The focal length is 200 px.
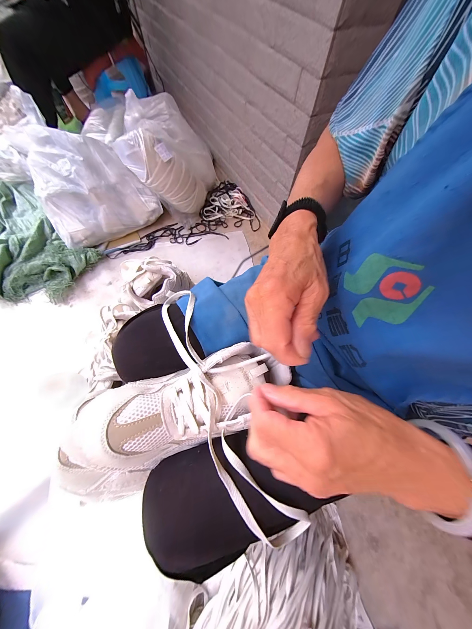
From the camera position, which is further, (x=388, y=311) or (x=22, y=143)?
(x=22, y=143)

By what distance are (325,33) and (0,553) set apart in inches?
53.58

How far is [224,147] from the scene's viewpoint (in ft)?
3.151

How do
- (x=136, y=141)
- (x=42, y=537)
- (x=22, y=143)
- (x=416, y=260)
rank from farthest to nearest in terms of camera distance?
1. (x=22, y=143)
2. (x=136, y=141)
3. (x=42, y=537)
4. (x=416, y=260)

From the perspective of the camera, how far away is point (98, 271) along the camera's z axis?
2.710 ft

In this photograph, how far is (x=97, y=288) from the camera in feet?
2.623

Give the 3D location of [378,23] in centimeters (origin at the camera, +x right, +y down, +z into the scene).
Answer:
(29.1, -59.7, 41.2)

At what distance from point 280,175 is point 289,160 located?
6.8cm

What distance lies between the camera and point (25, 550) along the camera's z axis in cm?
48.6

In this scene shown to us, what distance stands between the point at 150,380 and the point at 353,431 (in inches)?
8.45

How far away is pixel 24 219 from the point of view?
953 mm

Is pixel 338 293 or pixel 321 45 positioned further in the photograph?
pixel 321 45

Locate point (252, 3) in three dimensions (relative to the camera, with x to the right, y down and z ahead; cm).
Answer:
(4.3, -81.3, 52.6)

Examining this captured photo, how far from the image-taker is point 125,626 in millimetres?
320

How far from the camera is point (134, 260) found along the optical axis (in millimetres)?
573

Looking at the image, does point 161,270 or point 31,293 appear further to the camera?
point 31,293

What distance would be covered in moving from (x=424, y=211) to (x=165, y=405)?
10.53 inches

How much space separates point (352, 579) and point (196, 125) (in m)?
1.816

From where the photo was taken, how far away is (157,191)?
80.7cm

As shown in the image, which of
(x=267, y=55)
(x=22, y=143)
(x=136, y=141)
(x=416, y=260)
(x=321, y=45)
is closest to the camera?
(x=416, y=260)

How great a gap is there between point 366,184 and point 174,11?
1.491 m

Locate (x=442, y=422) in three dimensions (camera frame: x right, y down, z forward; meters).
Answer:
(0.205, 0.107, 0.200)

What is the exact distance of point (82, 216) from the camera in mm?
771
